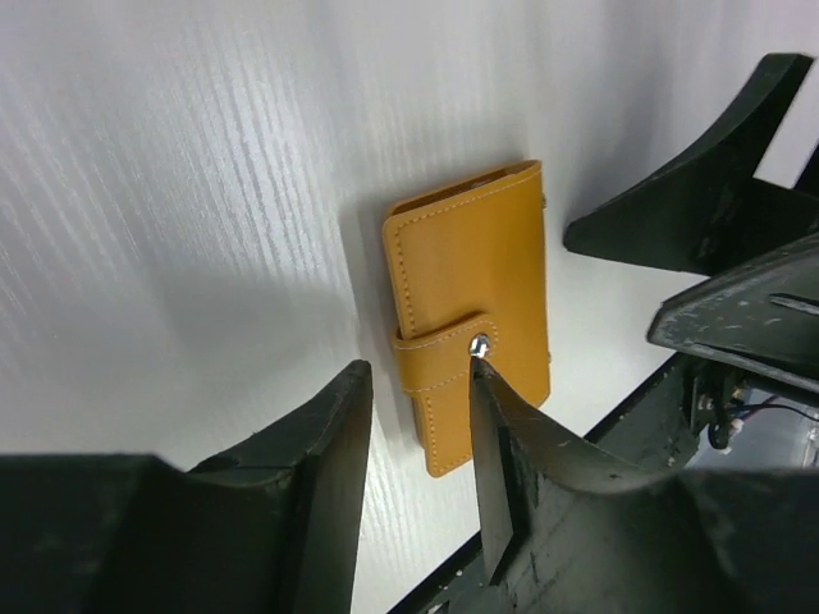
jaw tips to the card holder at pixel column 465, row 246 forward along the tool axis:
4.5 centimetres
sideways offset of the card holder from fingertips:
1.5 centimetres right
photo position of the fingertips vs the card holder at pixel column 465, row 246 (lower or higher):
lower
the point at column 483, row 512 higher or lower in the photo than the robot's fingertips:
lower
